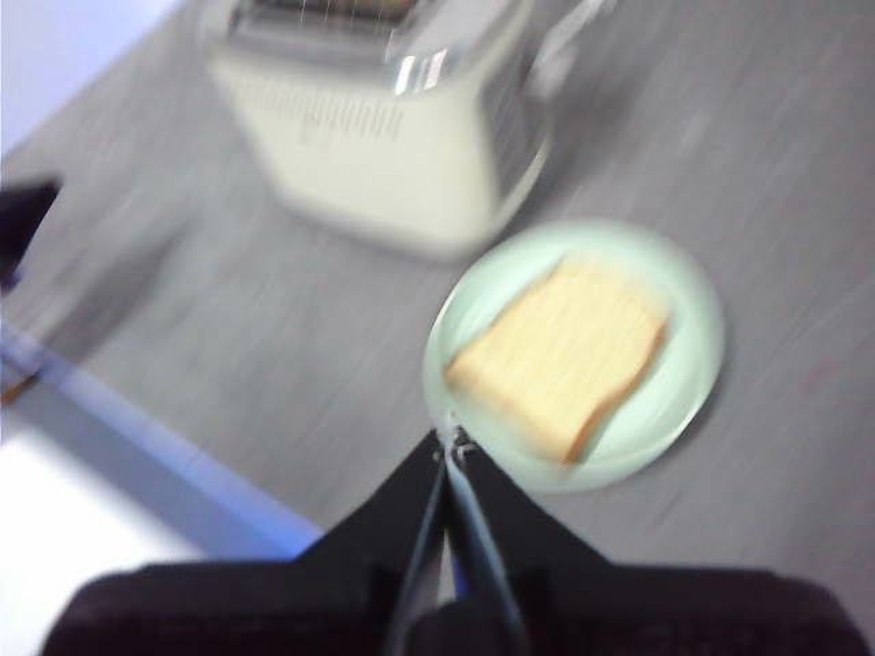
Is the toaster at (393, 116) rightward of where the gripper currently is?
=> No
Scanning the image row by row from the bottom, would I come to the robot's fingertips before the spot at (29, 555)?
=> No
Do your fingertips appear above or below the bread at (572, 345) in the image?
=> Below
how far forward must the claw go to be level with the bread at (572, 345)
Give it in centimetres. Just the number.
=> 29
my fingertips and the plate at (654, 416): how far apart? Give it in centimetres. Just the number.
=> 32
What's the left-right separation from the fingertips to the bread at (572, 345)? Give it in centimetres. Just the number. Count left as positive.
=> -9
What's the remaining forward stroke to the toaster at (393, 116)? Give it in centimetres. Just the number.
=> 31
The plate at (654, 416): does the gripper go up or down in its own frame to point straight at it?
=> down
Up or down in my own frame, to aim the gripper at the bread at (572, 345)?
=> down
